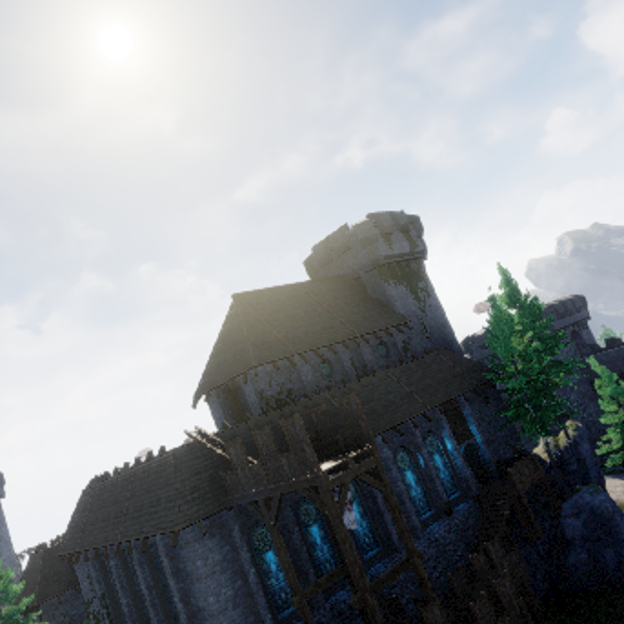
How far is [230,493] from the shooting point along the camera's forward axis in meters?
24.8

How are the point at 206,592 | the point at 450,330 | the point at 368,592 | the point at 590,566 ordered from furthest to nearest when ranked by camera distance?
the point at 450,330 → the point at 590,566 → the point at 206,592 → the point at 368,592

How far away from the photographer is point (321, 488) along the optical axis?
2098 cm

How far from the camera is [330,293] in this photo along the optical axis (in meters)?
43.5

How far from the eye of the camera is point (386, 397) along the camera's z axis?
36263mm

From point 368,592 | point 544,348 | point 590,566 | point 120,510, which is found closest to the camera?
point 368,592

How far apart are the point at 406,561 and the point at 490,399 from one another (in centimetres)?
2200

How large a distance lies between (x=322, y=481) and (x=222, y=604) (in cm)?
814

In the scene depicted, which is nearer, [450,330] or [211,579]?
[211,579]

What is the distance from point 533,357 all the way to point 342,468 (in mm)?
22338

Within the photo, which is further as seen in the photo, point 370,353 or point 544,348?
point 544,348

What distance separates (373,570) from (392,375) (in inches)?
497

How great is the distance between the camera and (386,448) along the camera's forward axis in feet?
109

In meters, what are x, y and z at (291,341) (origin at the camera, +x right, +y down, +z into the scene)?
(-1.40, 1.89, 36.56)

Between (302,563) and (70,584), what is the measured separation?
953 inches

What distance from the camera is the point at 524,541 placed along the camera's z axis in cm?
3601

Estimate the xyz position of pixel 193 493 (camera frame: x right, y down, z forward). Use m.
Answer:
(-5.27, 8.02, 25.25)

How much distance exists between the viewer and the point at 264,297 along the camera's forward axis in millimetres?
39849

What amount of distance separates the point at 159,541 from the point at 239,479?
4.93 meters

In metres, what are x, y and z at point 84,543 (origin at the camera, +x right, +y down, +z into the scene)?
(-12.81, 12.98, 31.73)

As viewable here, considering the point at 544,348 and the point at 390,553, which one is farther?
the point at 544,348

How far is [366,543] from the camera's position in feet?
99.7

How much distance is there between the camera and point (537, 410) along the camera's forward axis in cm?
3860
